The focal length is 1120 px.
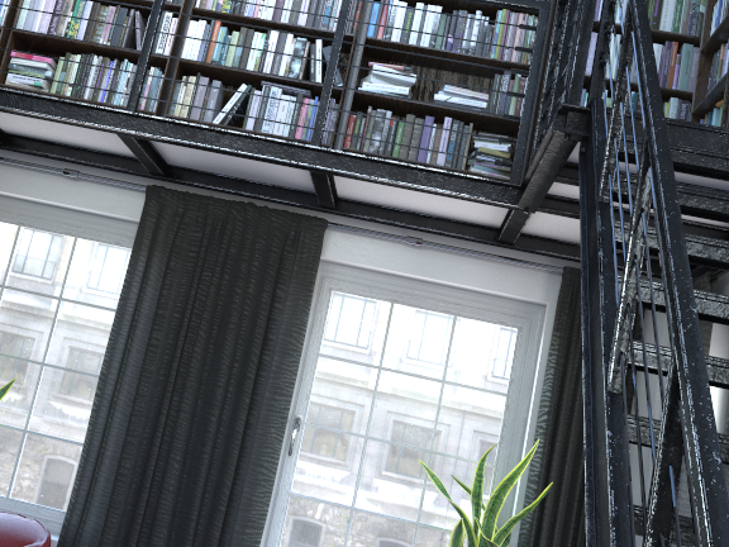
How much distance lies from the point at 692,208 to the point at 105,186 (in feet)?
11.0

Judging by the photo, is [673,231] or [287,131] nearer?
[673,231]

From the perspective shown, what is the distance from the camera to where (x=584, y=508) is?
209 inches

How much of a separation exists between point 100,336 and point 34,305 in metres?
0.39

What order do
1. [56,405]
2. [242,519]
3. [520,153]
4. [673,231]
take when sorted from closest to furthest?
[673,231] → [520,153] → [242,519] → [56,405]

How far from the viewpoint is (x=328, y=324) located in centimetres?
574

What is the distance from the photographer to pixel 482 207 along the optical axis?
17.0 feet

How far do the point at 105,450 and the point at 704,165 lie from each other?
10.5 feet

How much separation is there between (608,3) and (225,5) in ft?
8.15

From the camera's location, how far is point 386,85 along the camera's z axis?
18.0 ft

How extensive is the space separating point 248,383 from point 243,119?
4.46 ft

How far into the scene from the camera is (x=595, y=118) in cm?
340

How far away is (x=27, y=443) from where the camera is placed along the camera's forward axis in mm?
5679

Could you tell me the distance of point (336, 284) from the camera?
5.74 meters

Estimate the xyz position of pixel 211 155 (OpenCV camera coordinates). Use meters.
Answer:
(-0.72, -0.56, 5.25)

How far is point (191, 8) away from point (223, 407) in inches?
78.5

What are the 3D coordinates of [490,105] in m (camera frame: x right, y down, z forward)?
(0.61, -0.82, 5.48)

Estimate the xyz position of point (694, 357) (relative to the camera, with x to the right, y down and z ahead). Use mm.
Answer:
(502, 125, 1787)

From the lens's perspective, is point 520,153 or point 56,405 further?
point 56,405

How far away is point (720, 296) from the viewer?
279cm

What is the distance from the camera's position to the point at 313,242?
219 inches

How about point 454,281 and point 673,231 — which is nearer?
point 673,231

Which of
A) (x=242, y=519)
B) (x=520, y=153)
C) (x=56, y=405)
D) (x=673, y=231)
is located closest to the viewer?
(x=673, y=231)
